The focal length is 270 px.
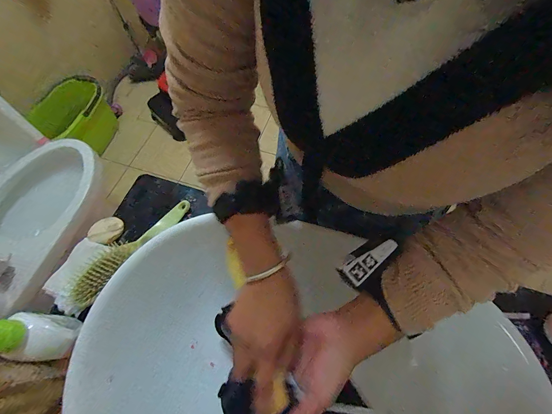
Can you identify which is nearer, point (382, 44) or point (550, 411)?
point (382, 44)

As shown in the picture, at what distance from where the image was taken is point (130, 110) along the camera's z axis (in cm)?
158.3

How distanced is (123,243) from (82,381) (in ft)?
0.620

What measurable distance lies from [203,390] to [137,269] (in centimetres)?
21.1

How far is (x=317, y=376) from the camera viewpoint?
27.5 cm

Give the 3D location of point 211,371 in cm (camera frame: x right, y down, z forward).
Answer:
(-10.1, 26.1, 44.9)

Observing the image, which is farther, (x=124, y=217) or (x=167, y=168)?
(x=167, y=168)

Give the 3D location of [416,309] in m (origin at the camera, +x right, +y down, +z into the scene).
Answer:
(0.138, 0.100, 0.264)

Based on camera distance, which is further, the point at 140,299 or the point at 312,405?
the point at 140,299

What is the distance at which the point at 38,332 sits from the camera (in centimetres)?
36.6

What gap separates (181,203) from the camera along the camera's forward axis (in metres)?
0.495

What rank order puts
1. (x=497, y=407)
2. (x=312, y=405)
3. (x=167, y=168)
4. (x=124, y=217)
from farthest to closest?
1. (x=167, y=168)
2. (x=124, y=217)
3. (x=497, y=407)
4. (x=312, y=405)

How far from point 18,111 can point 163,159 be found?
625mm

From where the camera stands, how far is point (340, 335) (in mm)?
287

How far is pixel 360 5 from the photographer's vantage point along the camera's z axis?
138 mm

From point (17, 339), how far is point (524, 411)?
2.021 ft

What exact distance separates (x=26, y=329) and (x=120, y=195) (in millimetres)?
1160

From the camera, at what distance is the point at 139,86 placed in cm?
166.2

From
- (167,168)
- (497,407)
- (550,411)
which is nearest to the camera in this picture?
(550,411)

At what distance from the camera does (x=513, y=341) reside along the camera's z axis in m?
0.364

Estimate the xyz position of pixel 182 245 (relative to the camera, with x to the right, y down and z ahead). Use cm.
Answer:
(-14.7, 6.0, 44.1)

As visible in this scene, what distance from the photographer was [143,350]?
0.419 m

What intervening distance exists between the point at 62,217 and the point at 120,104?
2.988 feet
